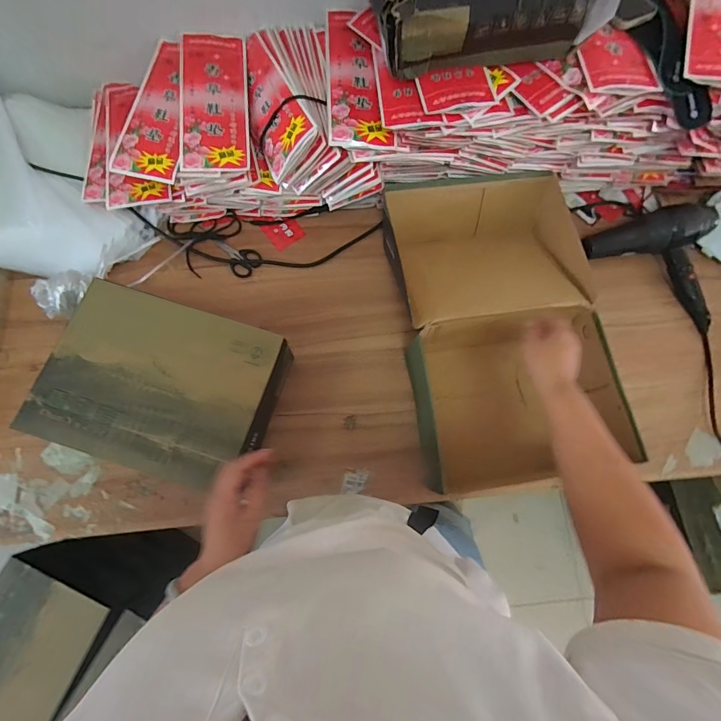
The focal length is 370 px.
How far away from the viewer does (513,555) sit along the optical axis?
4.268 feet

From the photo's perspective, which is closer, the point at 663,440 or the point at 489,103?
the point at 489,103

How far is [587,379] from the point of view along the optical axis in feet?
2.10

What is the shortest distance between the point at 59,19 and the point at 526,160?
95.8 cm

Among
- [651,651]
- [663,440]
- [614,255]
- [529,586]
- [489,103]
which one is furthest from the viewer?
[529,586]

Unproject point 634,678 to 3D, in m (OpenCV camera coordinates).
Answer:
(0.151, 0.175, 0.203)

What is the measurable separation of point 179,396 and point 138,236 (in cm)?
38.4

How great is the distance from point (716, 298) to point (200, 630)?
101.1 cm

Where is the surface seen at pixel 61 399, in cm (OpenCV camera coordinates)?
(-43.9, 5.7, 54.1)

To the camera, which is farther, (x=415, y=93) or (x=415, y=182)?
(x=415, y=182)

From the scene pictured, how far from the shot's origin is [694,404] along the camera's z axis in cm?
70.0

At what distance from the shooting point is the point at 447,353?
72.6cm

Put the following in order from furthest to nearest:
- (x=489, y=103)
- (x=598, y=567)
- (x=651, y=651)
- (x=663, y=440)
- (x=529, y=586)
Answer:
(x=529, y=586), (x=663, y=440), (x=489, y=103), (x=598, y=567), (x=651, y=651)

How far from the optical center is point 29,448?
648 mm

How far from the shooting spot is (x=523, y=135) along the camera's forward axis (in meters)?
0.64

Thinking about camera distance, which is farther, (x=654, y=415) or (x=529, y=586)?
(x=529, y=586)

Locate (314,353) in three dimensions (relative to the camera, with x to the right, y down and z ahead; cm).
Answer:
(-8.9, -1.4, 71.5)

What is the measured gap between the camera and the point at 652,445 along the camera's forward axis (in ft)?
2.26

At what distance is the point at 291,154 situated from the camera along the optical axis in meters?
0.65

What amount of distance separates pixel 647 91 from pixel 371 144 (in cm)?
44.3

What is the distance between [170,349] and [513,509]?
127.7cm

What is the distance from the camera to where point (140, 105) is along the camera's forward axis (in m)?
0.68

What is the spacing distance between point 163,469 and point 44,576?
583 mm
